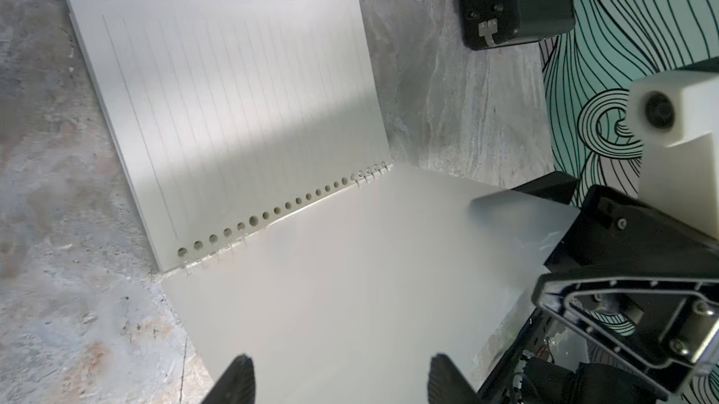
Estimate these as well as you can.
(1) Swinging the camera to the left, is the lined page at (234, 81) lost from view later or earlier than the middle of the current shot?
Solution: Later
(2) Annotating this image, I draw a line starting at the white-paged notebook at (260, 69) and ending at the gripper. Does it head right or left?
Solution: Right
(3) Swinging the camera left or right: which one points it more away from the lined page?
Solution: Right
